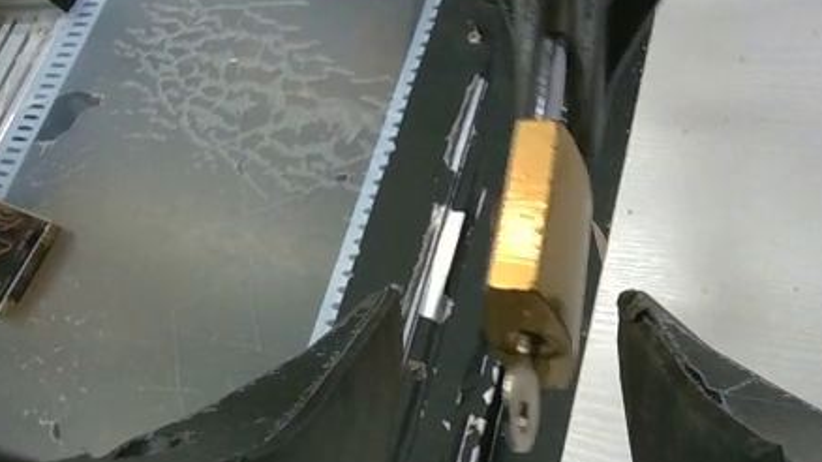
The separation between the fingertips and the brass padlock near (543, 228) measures 0.022 m.
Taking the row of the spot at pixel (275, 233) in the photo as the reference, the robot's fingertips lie below it.
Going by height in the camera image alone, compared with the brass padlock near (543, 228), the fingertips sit lower.
